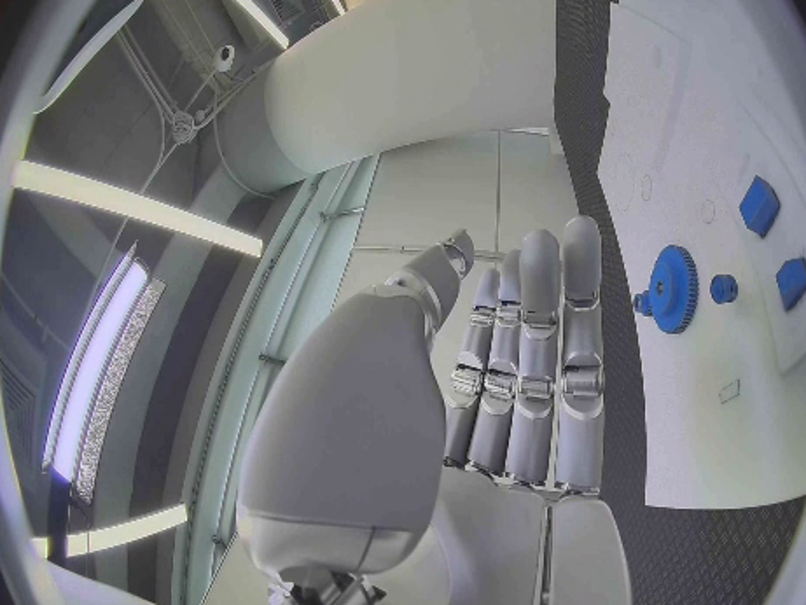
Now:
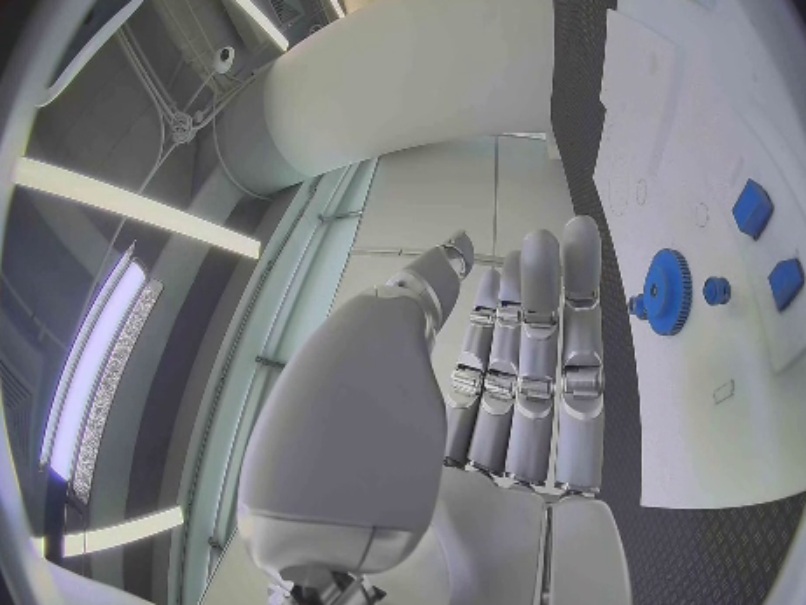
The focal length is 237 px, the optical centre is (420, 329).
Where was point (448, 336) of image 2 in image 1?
[448, 335]
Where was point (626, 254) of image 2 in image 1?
[632, 251]
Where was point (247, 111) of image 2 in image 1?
[248, 109]
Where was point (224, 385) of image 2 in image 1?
[227, 384]
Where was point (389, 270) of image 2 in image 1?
[389, 268]
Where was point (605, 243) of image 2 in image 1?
[610, 240]
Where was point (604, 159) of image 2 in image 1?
[607, 155]
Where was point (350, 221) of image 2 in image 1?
[352, 218]
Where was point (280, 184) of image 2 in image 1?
[282, 182]
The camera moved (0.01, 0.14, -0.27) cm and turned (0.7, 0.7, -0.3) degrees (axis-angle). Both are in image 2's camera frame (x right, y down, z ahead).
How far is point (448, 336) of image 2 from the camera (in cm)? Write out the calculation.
In image 1: (448, 335)
Lens distortion: small
Corrected for the turn = (448, 335) rotated by (-0.7, -0.7, 0.3) degrees = (445, 338)
Disparity in x = 445 - 448 = -3 px, too small to triangulate
Estimated depth: about 103.6 cm
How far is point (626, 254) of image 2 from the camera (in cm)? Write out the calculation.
In image 1: (632, 251)
Lens distortion: too large to triangulate
Estimated depth: about 22.7 cm
